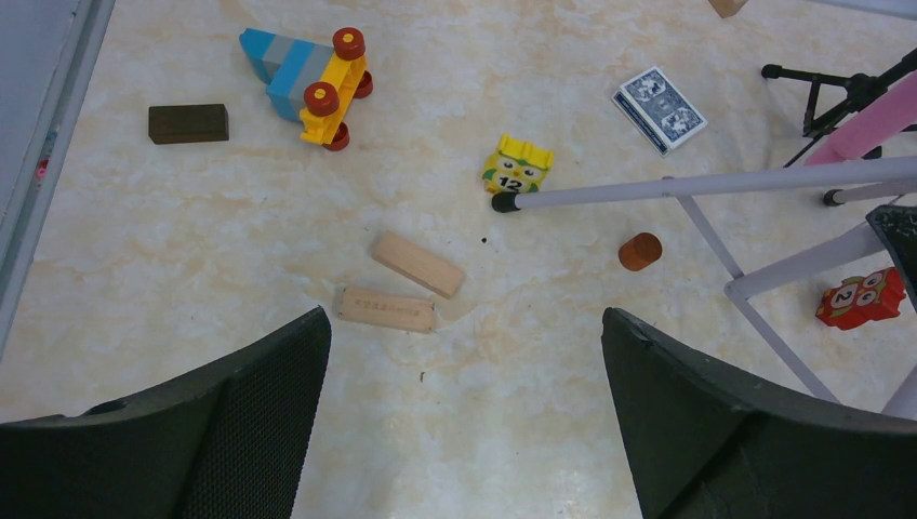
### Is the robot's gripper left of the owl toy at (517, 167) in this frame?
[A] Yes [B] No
[A] Yes

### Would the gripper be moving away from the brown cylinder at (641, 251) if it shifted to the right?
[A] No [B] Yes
[A] No

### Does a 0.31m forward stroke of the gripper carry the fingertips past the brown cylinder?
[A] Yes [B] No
[A] Yes

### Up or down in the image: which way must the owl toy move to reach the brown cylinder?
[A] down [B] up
[A] down

